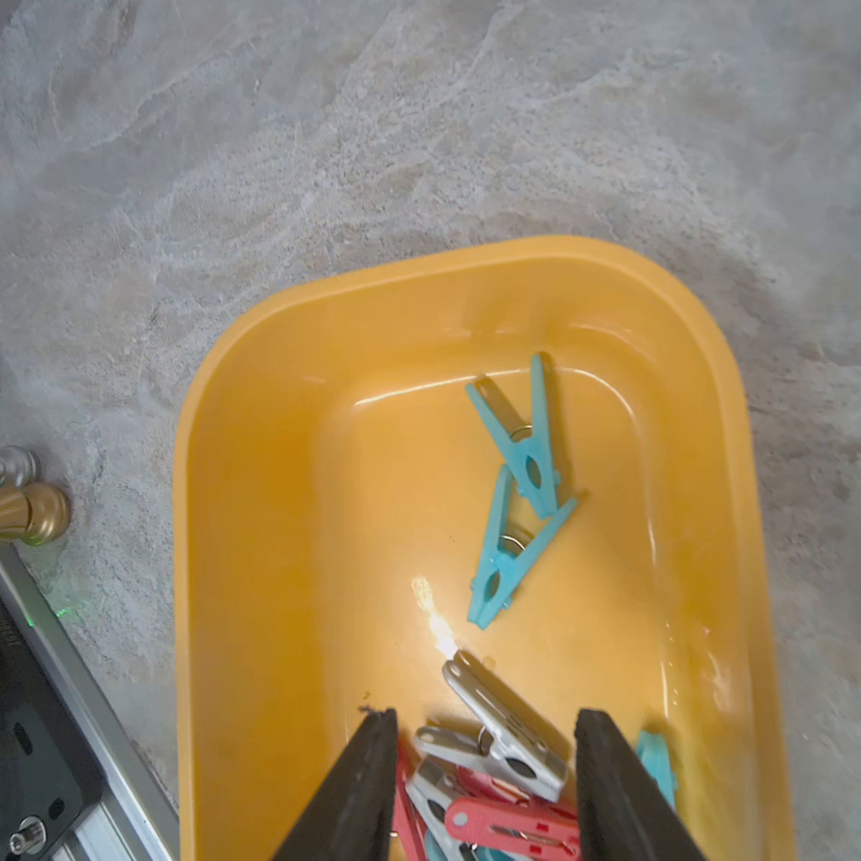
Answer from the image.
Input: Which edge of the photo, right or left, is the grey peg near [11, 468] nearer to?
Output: left
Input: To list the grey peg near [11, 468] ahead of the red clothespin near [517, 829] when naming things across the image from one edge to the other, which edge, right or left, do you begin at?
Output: left
